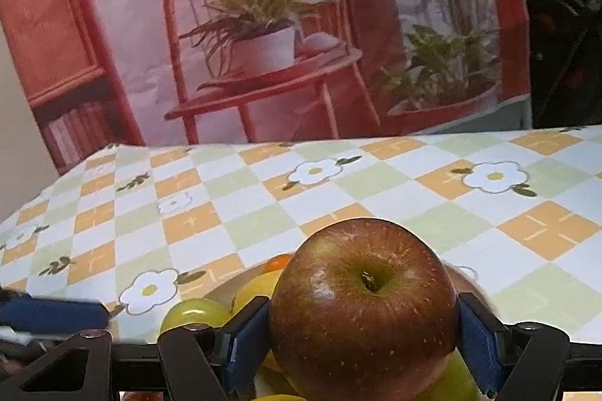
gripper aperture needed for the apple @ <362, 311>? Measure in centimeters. 5
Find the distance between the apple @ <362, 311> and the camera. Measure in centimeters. 12
